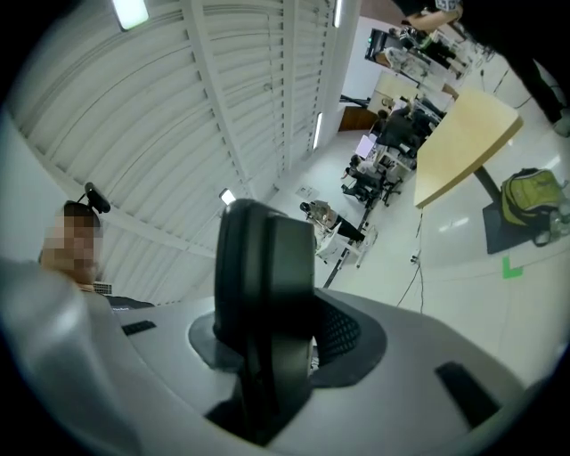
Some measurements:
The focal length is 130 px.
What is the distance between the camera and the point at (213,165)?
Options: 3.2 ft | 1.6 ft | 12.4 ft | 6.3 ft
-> 6.3 ft
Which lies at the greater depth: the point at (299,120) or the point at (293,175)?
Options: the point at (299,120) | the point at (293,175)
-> the point at (293,175)
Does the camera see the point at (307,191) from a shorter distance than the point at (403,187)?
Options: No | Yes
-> No
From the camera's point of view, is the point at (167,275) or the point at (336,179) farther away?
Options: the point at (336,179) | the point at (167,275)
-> the point at (336,179)
